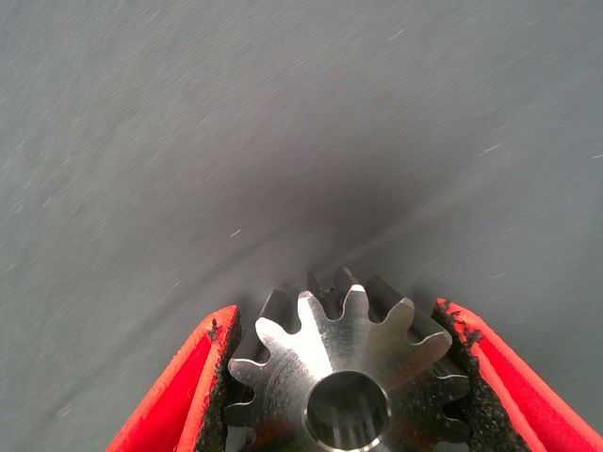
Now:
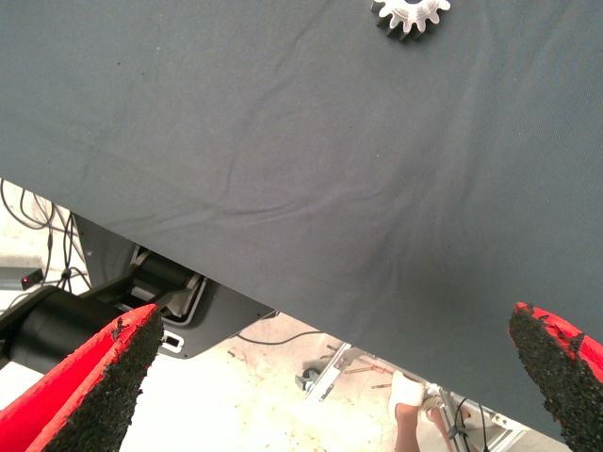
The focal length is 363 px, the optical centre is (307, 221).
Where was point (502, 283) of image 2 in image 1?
out of view
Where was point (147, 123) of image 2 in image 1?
out of view
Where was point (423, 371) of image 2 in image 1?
out of view
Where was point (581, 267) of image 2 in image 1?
out of view
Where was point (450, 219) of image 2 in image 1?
out of view
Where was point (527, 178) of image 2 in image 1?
out of view
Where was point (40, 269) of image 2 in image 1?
out of view
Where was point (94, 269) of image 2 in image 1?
out of view
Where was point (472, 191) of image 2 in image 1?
out of view
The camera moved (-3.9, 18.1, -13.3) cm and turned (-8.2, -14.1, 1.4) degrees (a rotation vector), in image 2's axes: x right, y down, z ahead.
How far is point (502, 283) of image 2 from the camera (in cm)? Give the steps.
Same point in image 1: out of view, so can't triangulate
Estimated depth ≈ 31.5 cm
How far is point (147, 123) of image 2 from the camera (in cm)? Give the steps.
Same point in image 1: out of view, so can't triangulate
Estimated depth ≈ 29.2 cm
